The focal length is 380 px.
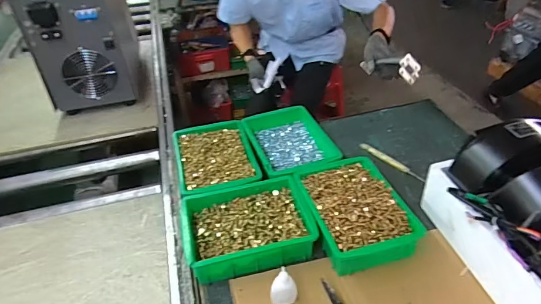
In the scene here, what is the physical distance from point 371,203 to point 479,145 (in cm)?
23.1

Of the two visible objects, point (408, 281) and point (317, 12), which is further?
point (317, 12)

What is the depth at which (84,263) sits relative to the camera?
78.3 centimetres

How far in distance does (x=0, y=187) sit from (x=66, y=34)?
18.25 inches

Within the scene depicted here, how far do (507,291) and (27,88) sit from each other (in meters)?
1.564

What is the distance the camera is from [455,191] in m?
0.685

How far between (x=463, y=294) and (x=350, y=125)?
57.6 cm

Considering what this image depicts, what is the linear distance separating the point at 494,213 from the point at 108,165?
0.943 metres

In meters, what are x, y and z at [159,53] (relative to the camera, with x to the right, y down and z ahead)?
(-0.479, -0.425, 1.642)

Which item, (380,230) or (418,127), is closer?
(380,230)

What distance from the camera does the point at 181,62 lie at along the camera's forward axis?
234.8 cm

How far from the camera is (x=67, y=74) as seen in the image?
1.148m

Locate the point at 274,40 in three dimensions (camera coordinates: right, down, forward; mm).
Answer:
(18, -521, 1768)

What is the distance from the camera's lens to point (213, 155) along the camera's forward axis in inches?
36.73

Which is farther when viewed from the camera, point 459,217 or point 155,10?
point 155,10

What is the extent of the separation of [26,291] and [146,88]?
0.833 metres

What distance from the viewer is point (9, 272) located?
2.562 ft

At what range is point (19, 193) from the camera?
158.2 centimetres

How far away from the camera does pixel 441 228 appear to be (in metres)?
0.775

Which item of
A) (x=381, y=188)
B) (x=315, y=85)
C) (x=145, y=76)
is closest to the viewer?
(x=381, y=188)

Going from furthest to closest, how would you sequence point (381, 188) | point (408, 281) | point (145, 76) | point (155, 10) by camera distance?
1. point (155, 10)
2. point (145, 76)
3. point (381, 188)
4. point (408, 281)

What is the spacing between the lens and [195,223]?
0.795 metres

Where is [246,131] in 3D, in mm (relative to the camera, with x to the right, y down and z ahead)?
(-63, -54, 985)
